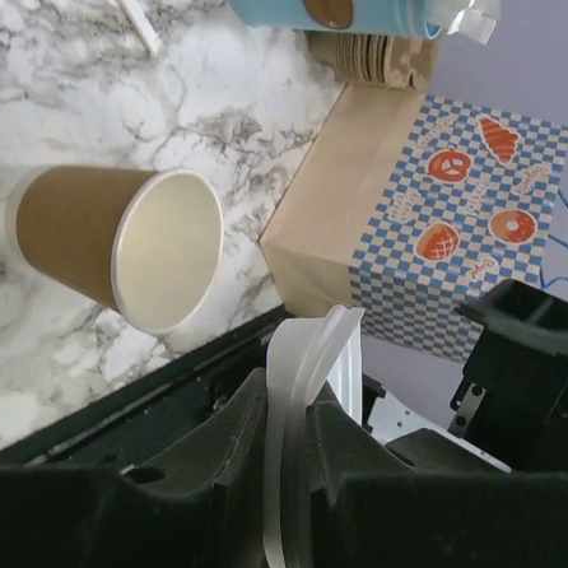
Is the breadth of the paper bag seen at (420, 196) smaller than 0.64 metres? Yes.
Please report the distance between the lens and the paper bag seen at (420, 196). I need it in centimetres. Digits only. 54.6
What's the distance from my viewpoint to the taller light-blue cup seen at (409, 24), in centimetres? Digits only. 35.0
